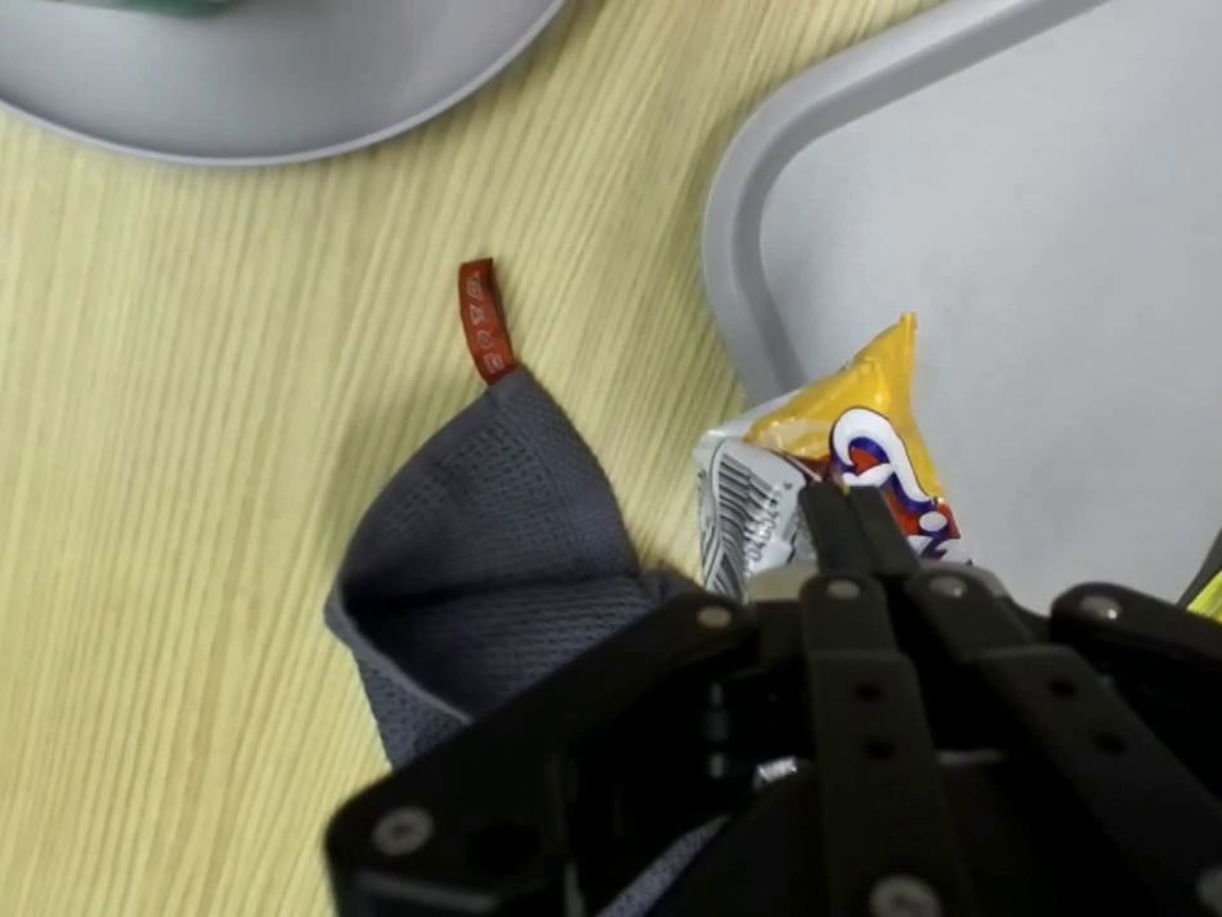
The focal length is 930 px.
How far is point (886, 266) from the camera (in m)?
0.313
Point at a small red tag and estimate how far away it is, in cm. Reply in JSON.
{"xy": [476, 278], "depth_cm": 29.8}
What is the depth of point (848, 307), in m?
0.317
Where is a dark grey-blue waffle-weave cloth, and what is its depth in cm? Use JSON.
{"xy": [493, 577], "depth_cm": 32.6}
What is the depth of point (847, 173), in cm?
30.2
